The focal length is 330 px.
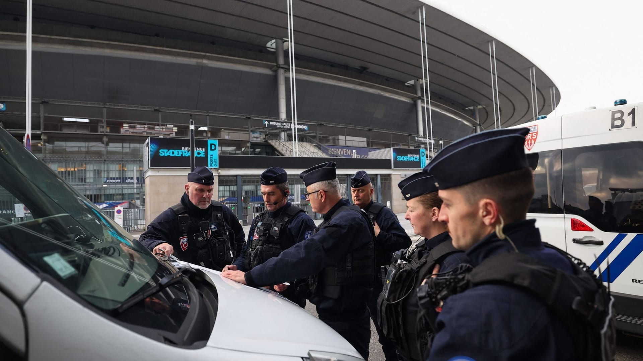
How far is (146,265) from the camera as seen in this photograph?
5.02ft

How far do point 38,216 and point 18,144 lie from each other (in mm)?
428

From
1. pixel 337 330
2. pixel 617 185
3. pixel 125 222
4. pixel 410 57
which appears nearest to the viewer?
pixel 337 330

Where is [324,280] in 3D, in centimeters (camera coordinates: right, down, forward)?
(2, 75, 248)

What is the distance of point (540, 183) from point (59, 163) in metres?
18.7

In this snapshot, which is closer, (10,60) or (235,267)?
(235,267)

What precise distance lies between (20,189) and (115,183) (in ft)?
65.0

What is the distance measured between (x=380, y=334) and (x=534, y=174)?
2.80m

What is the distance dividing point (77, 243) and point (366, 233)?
5.72 ft

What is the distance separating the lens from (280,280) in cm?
205

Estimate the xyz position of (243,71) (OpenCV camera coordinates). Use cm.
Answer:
(-562, -792, 2422)

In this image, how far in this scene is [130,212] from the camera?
13977mm

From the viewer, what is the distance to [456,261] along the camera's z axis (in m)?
1.48

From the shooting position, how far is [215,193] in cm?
1446

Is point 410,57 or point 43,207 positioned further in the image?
point 410,57

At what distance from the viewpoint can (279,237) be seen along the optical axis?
3061mm

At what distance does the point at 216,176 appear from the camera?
47.8 ft

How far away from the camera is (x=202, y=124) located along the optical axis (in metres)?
24.6

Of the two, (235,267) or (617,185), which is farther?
(617,185)

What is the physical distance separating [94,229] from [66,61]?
24072 millimetres

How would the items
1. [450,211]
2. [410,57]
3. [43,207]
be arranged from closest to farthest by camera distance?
[450,211], [43,207], [410,57]

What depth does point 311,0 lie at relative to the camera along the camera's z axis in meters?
20.7

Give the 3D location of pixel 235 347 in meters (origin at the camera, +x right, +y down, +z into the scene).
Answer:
(-0.29, 0.57, 1.14)
